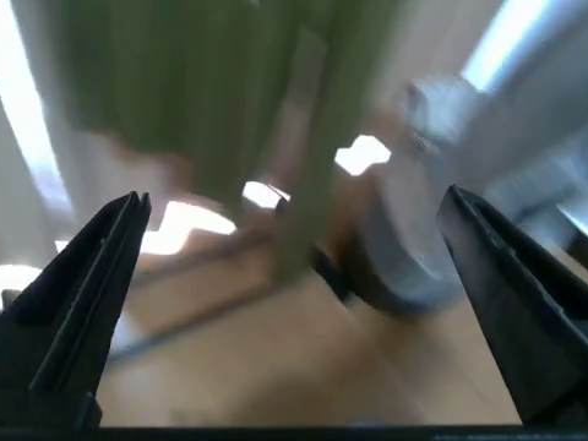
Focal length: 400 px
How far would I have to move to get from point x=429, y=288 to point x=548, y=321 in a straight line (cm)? Around 81.8 centimetres.
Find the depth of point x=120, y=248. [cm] Point x=120, y=248 sits about 12.2 centimetres away.
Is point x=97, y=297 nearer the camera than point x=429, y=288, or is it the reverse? Point x=97, y=297 is the nearer one.
